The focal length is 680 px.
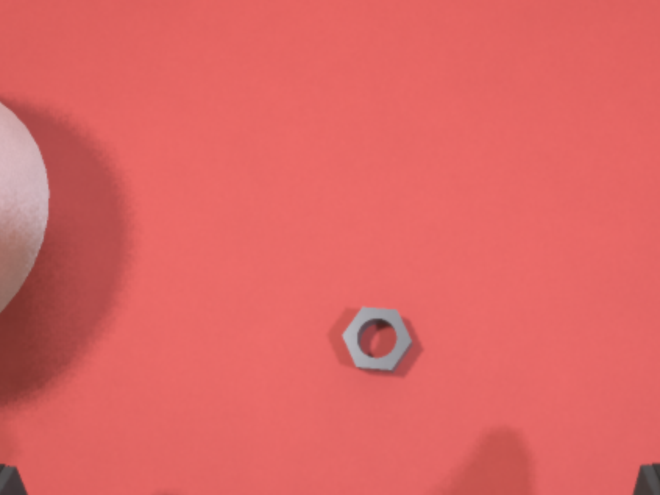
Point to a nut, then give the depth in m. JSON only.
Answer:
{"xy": [367, 322], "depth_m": 0.144}

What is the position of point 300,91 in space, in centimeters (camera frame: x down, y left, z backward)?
(-3.8, 0.7, -16.8)

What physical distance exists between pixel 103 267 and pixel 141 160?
0.090 ft

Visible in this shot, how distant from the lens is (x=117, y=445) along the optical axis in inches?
5.94

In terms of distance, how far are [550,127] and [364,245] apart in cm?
5.1

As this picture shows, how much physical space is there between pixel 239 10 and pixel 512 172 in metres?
0.080

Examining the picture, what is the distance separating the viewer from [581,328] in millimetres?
141

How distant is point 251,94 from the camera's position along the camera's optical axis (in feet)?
0.557

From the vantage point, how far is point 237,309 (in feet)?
0.509

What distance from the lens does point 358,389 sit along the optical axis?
146 millimetres

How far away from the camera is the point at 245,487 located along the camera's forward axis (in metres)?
0.144

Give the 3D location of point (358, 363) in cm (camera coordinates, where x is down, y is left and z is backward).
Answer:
(2.4, -0.6, -14.0)

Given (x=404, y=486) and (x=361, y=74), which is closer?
(x=404, y=486)

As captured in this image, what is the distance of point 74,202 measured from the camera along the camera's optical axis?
169 millimetres

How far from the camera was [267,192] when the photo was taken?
0.531 feet

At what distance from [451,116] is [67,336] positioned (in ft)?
0.336
